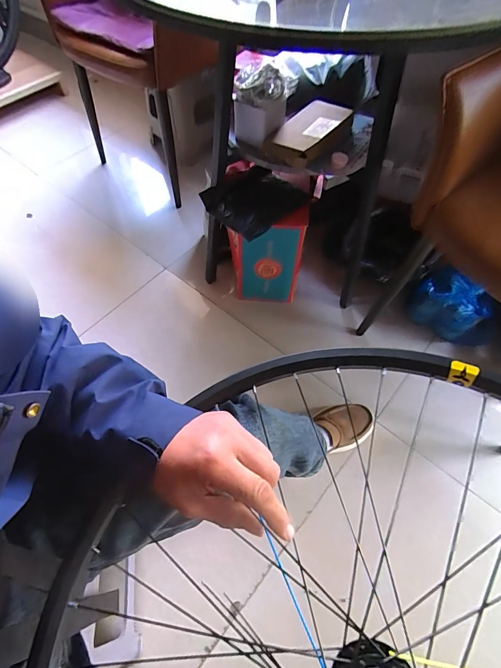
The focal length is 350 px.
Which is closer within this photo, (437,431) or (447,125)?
(447,125)

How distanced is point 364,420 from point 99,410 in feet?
2.16

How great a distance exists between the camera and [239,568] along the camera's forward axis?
717mm

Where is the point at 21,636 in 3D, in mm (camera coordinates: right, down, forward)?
(-228, 301, 327)

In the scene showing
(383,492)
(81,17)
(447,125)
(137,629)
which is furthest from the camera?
(81,17)

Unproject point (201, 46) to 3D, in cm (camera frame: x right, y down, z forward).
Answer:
(-10.1, -57.5, 71.4)

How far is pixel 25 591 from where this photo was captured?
0.35m

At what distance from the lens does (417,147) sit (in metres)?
1.02

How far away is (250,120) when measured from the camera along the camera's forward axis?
743mm

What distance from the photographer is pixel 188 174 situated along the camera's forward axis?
1.43m

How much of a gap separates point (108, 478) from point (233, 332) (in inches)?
31.33

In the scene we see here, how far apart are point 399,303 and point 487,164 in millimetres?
413

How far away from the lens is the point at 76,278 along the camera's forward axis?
48.86 inches

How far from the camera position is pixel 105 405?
12.77 inches

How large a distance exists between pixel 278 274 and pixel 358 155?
32.6 centimetres

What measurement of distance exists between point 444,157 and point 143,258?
0.93 metres

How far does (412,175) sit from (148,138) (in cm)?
113.9

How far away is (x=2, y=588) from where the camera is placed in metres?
0.32

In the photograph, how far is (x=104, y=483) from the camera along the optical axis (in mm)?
352

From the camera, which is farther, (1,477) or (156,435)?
(156,435)

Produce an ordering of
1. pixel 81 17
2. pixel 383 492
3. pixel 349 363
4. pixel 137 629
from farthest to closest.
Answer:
1. pixel 81 17
2. pixel 383 492
3. pixel 137 629
4. pixel 349 363

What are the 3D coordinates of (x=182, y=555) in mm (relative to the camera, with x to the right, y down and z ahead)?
(-148, 478, 732)

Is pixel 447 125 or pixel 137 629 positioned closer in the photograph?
pixel 447 125
